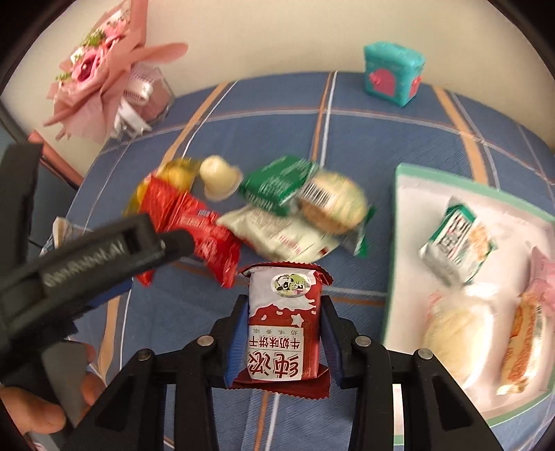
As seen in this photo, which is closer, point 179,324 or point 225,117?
point 179,324

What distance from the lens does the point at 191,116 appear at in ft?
1.054

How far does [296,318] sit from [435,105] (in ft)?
1.218

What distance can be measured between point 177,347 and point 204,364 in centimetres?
14.3

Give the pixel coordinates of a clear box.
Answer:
[157, 95]

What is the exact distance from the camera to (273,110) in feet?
0.869

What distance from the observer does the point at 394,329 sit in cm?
14.2

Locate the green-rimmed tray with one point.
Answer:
(395, 264)

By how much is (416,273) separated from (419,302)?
0.99 inches

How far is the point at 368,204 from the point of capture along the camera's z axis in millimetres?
185

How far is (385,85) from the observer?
21.5 centimetres

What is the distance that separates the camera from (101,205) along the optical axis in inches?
11.73

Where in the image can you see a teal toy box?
(392, 75)

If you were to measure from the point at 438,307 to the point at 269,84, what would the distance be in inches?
16.02

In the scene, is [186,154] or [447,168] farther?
[186,154]

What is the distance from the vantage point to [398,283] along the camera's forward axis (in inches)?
6.06

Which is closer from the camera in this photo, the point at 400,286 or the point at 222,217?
the point at 400,286

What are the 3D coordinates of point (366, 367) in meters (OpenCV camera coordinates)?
(0.030, 0.043, 0.062)

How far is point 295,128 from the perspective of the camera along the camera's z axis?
240 mm

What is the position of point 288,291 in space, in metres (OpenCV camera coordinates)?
(0.004, 0.024, 0.108)
